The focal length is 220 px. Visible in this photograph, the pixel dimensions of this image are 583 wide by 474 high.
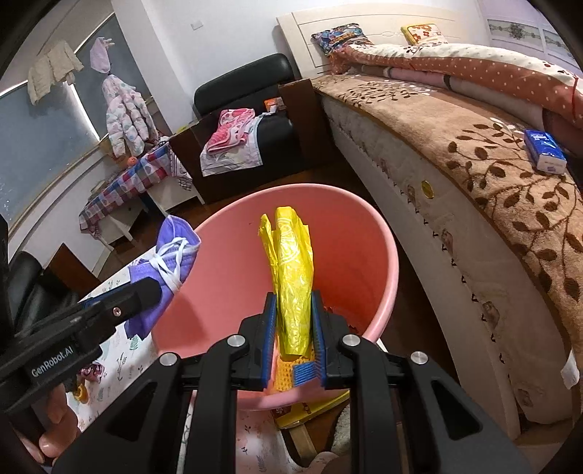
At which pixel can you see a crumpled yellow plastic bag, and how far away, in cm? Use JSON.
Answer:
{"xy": [292, 277], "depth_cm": 11.9}

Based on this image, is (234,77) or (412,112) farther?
(234,77)

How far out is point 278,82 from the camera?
4.479ft

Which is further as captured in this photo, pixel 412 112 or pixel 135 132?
pixel 135 132

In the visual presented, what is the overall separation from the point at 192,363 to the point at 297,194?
0.204 metres

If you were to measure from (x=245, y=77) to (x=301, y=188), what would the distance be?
5.380 feet

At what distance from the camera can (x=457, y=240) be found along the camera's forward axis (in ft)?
0.988

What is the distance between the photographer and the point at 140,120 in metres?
1.289

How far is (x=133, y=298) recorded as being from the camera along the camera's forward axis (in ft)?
0.353

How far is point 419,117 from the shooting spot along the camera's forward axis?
13.56 inches

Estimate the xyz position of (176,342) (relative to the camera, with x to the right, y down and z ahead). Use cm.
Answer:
(-11.0, 9.7, 17.5)

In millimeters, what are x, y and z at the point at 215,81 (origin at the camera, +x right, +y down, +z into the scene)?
(-609, -1248, 1375)

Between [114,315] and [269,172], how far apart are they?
4.283 ft

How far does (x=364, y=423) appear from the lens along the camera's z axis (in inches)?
1.63

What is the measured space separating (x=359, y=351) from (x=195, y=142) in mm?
1390

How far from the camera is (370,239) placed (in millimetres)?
187

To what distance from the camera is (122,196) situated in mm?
1337

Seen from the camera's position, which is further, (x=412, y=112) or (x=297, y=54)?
(x=297, y=54)
